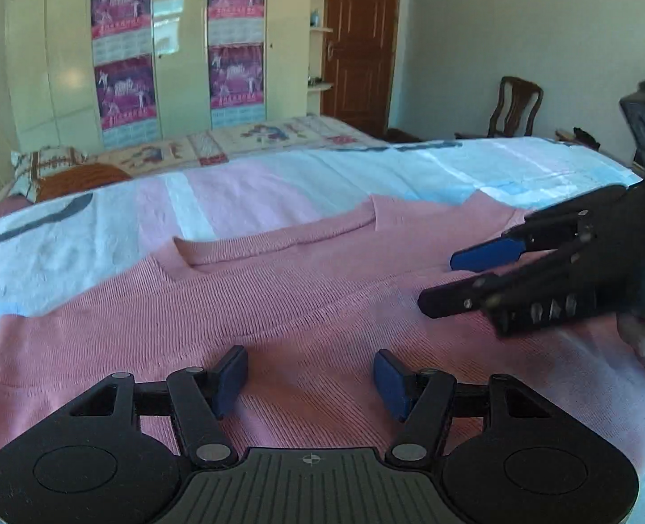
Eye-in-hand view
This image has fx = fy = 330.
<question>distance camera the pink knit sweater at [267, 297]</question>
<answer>198 mm</answer>
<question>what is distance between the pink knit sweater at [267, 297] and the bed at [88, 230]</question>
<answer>214 mm</answer>
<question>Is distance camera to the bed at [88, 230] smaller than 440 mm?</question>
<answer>yep</answer>
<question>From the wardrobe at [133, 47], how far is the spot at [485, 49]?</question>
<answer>2623 mm</answer>
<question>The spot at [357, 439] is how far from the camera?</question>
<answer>120 mm</answer>
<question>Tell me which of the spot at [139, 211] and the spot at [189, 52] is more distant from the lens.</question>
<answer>the spot at [189, 52]</answer>
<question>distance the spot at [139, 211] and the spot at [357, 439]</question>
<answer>292 mm</answer>
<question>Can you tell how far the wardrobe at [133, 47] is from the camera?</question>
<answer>1509 mm</answer>
